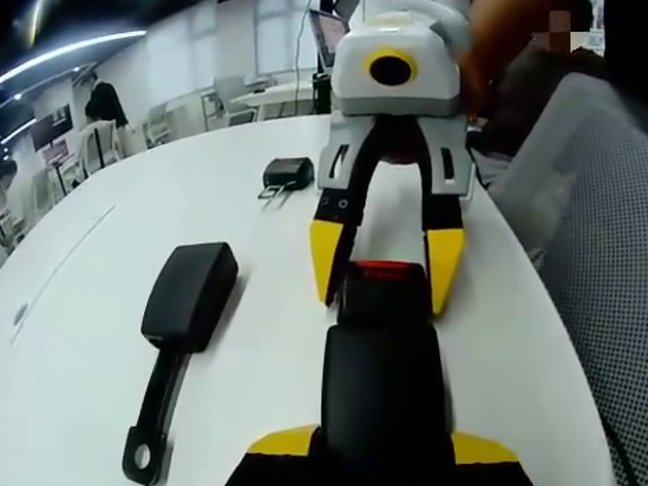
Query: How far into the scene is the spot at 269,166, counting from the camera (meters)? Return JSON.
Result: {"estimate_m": 0.329}
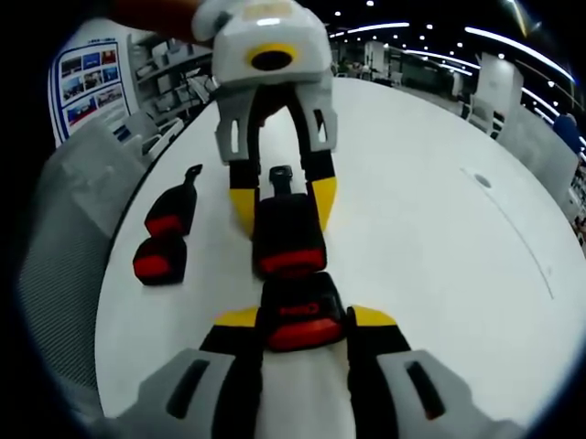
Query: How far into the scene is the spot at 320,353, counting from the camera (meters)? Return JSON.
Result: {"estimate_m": 0.105}
